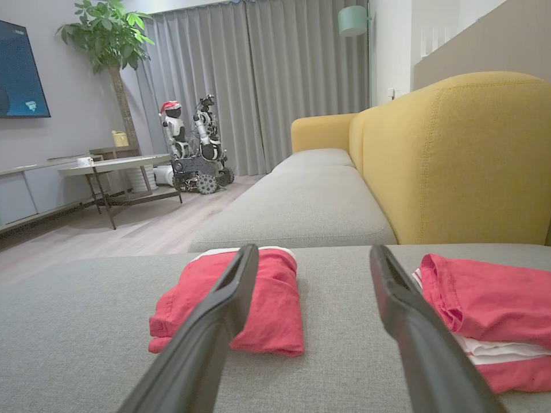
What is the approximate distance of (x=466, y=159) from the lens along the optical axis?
0.537 m

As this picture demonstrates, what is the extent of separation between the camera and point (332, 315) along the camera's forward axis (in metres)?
0.316

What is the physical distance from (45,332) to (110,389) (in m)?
0.174

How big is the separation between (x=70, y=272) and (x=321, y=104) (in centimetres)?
354.4

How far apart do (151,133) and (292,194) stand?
3768 millimetres

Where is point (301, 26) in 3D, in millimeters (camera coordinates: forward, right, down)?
(3496, 313, -2144)

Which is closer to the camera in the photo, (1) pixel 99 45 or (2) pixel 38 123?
(2) pixel 38 123

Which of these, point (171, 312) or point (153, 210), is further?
point (153, 210)

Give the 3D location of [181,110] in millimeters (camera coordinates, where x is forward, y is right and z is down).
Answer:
(3790, -1154, -1184)

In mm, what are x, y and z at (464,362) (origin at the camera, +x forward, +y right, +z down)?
(55, 42, 35)

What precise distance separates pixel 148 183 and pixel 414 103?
10.748 ft

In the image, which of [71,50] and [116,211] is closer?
[116,211]

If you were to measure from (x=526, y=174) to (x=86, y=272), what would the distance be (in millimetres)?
890

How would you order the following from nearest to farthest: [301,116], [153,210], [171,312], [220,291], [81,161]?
[220,291], [171,312], [81,161], [153,210], [301,116]

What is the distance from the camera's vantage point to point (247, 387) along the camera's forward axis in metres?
0.247

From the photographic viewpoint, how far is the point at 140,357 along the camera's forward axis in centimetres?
30.5

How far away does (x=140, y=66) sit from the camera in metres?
4.001

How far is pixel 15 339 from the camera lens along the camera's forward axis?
0.373m

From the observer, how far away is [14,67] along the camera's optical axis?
7.959 ft

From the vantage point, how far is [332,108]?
3.659 metres

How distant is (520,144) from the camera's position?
506mm

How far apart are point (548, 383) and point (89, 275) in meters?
0.669

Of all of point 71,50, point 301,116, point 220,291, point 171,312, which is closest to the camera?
point 220,291
